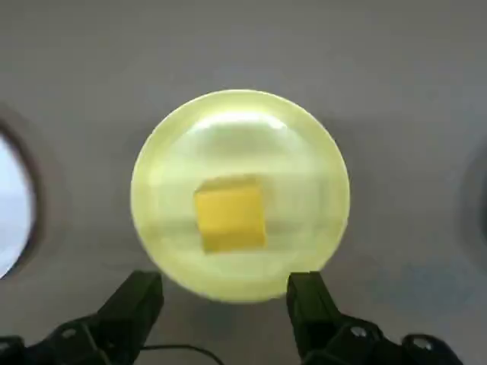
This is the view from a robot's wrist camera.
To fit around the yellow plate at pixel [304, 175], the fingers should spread 7.3 inches.
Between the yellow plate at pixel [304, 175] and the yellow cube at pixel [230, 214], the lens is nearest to the yellow cube.
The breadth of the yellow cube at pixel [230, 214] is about 2.0 inches.
